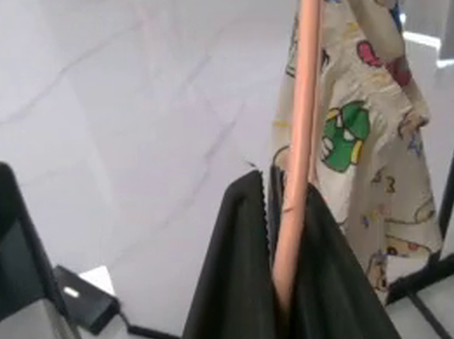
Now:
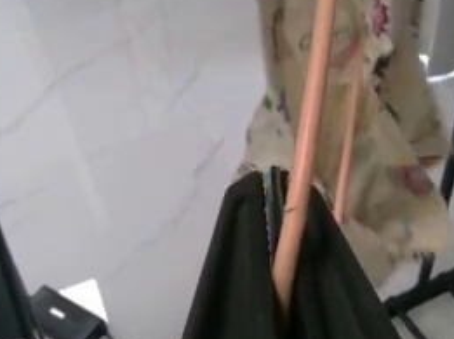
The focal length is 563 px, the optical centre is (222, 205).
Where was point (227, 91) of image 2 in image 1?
[238, 75]
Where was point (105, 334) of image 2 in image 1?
[118, 313]
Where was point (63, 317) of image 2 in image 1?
[77, 296]
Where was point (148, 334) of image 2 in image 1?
[160, 313]
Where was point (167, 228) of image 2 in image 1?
[179, 210]
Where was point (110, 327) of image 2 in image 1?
[123, 306]
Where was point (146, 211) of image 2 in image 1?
[158, 193]
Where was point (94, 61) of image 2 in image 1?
[106, 46]
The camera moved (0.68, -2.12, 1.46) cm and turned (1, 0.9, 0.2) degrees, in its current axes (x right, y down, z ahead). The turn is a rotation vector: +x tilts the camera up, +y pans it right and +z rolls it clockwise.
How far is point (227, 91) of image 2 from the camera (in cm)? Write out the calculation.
Same point in image 1: (238, 75)
Lens distortion: small
With the camera's turn undone = (238, 75) rotated by (-1, -0.9, -0.2) degrees = (229, 85)
Shift in y = 85 - 91 = -6 px, too small to triangulate
Depth ~ 188.9 cm
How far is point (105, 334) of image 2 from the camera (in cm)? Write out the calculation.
Same point in image 1: (118, 313)
Lens distortion: small
With the camera's turn undone = (118, 313) rotated by (-1, -0.9, -0.2) degrees = (109, 324)
Shift in y = 324 - 334 = -10 px
Pixels from centre = 324 - 205 = 119 px
Depth = (focal length * move down - pixels from centre * move ahead) / shift = (563 * (-2.12) - 119 * 1.46) / (-10) = (-1193.56 - 173.74) / (-10) = -1367.3 / (-10) = 136.7 cm
